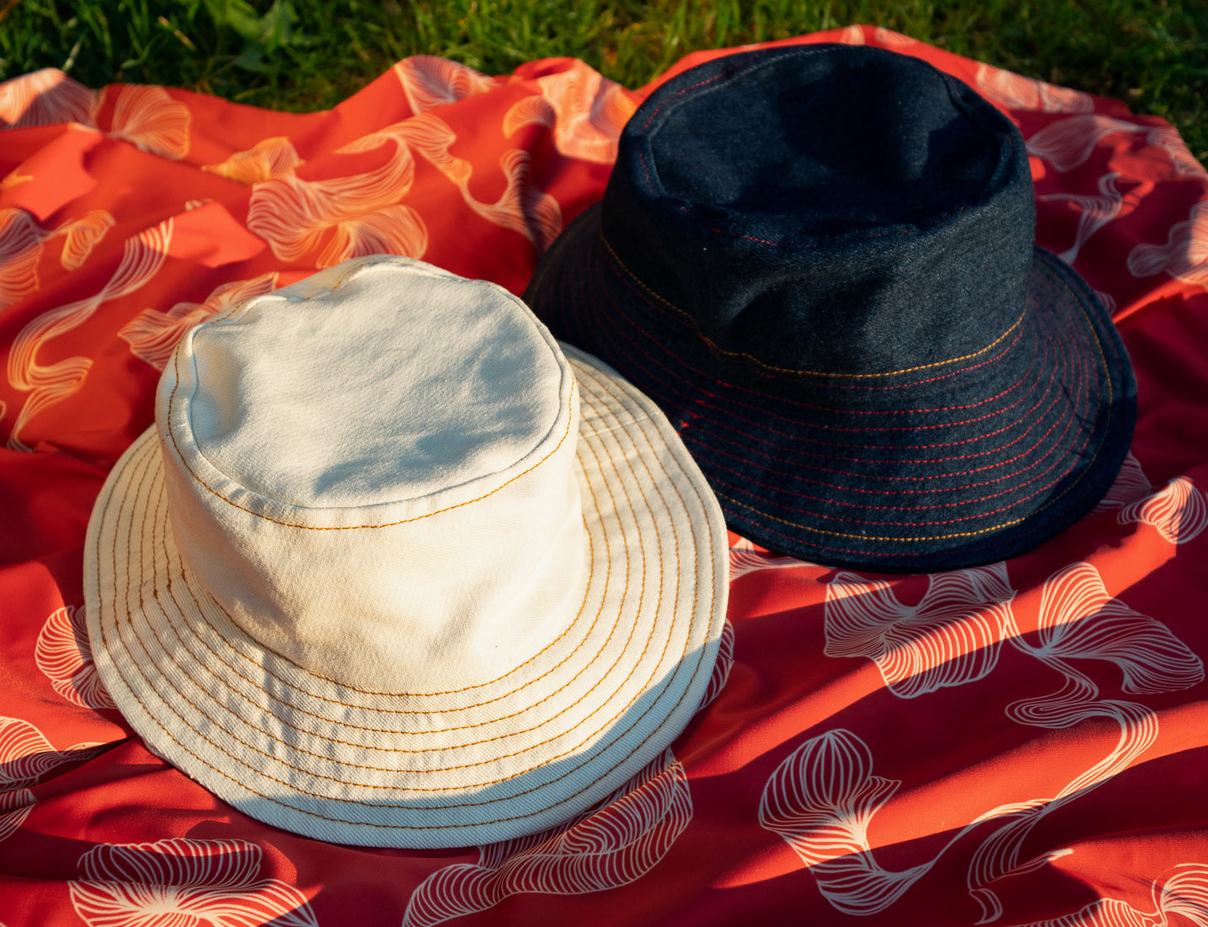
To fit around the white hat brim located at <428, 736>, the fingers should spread 28.6 cm.
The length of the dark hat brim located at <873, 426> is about 32.8 cm.
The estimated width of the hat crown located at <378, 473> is 18.9 cm.
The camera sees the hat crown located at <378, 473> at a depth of 52.9 cm.
